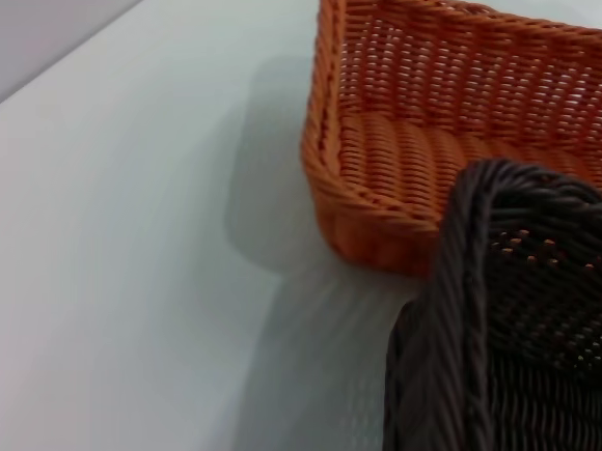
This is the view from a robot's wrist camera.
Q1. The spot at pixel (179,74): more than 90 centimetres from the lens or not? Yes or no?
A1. no

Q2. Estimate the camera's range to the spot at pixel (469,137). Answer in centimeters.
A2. 47.2 centimetres

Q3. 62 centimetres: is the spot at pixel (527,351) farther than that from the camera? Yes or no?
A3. no

